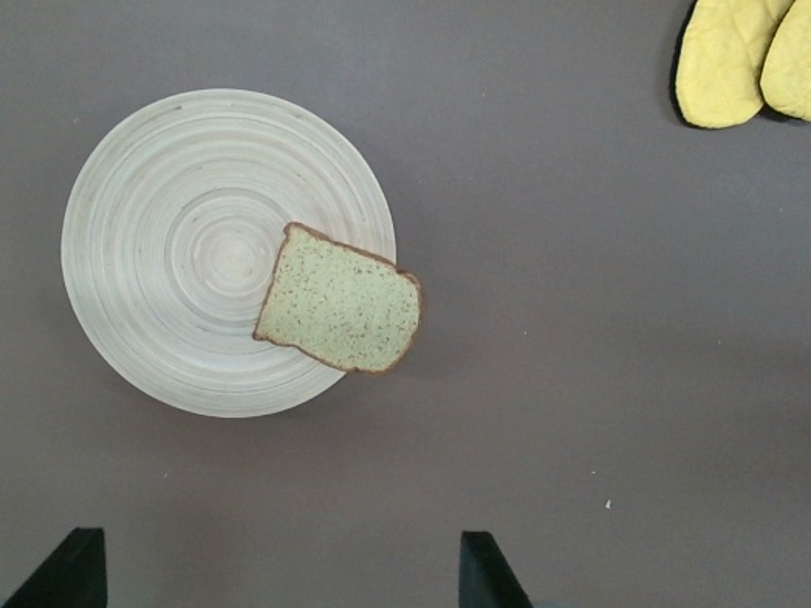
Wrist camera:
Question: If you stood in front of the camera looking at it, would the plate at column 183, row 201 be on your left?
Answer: no

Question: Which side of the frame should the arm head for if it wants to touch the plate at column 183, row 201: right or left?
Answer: left

